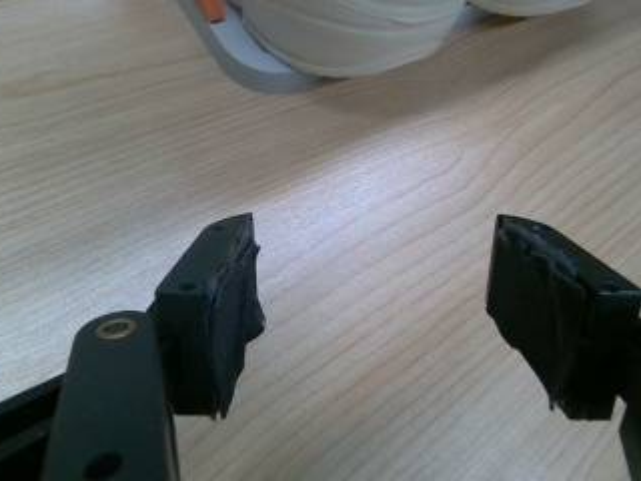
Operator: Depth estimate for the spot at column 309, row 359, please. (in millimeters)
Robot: 144
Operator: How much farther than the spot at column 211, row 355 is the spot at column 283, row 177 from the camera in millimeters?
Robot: 91
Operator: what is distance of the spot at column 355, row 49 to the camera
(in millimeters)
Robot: 148
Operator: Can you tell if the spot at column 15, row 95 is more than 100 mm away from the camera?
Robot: Yes.
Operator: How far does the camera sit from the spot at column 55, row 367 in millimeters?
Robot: 125
